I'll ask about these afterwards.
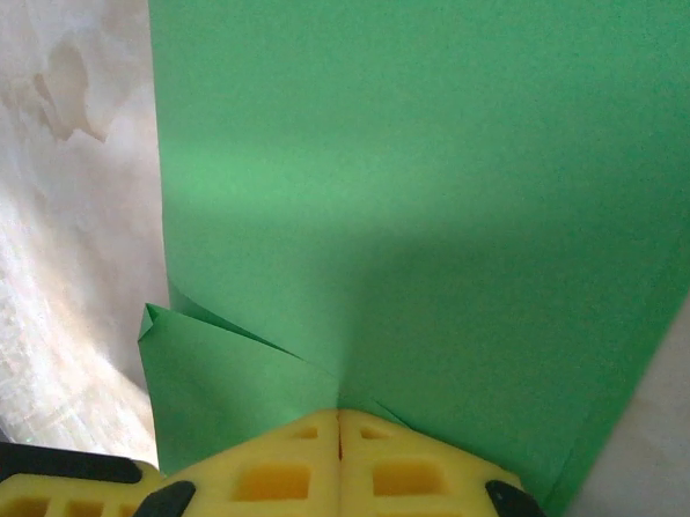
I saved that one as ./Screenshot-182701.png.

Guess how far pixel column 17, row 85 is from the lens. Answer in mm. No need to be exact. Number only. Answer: 154
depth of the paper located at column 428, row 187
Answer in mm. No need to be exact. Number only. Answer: 64
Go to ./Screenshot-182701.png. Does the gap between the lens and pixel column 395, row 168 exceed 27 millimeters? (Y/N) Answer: Y
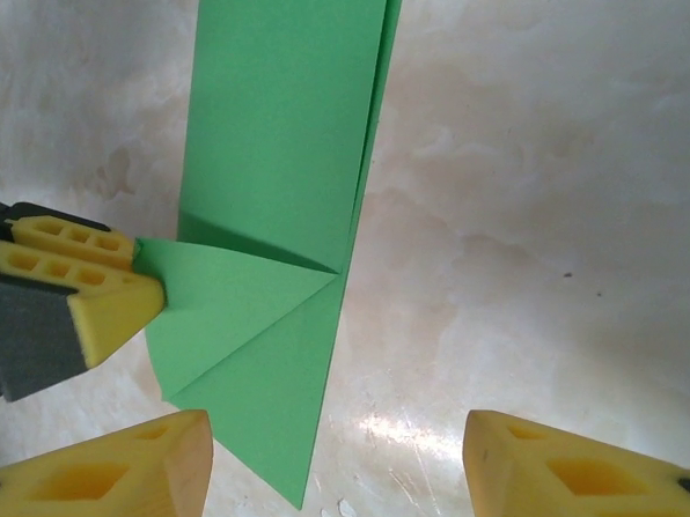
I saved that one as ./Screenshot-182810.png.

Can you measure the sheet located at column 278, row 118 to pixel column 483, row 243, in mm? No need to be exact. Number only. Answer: 91
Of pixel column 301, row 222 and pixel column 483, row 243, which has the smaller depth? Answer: pixel column 483, row 243
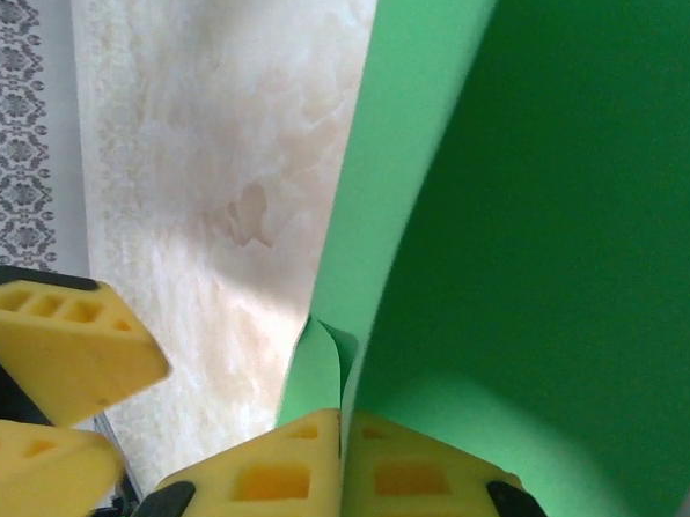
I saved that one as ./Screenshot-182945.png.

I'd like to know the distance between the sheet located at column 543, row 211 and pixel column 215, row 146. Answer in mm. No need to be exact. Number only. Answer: 174
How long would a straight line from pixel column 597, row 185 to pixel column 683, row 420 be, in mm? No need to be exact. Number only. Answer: 42
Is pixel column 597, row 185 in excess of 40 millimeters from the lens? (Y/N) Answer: Y
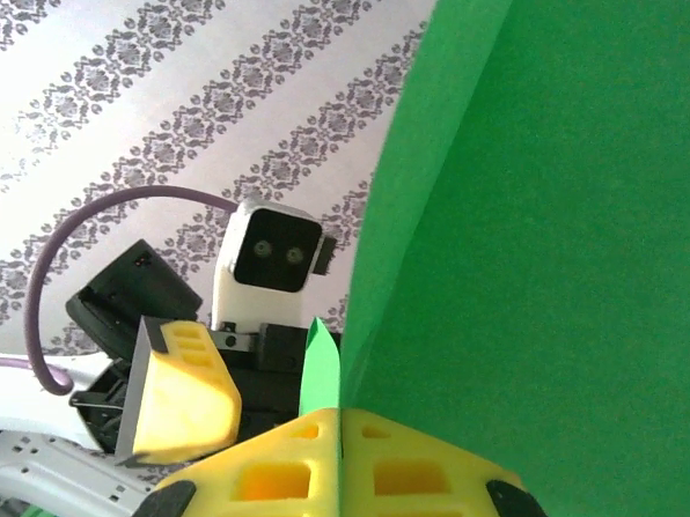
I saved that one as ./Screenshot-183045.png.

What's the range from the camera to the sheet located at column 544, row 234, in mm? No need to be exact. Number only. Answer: 149
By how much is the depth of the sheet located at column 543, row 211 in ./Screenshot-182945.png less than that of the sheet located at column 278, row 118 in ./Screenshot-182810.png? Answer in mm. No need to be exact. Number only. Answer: 83
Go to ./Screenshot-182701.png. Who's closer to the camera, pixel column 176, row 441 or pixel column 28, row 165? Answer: pixel column 176, row 441
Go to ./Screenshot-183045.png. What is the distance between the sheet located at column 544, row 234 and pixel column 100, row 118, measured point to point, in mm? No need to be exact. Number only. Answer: 695
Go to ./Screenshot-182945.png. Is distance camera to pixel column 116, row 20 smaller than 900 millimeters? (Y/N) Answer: Y
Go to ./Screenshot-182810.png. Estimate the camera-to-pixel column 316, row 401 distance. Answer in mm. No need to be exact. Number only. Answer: 169
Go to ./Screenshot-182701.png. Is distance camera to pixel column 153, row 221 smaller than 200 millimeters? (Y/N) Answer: Y
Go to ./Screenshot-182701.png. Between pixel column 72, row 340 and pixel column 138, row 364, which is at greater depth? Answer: pixel column 72, row 340
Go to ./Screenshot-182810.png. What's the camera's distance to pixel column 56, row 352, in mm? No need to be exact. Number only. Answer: 168
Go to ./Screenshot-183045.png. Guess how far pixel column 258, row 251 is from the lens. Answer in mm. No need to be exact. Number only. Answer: 230
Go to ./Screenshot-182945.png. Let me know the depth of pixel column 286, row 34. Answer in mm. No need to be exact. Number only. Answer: 162
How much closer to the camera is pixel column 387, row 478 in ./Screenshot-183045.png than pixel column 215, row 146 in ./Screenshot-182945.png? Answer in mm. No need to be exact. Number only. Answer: 150
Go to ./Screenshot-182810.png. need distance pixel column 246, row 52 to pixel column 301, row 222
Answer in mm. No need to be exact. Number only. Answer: 74
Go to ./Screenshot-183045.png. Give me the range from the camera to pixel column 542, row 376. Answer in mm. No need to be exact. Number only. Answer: 139
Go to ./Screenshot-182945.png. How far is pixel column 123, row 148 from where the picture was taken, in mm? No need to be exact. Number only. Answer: 391
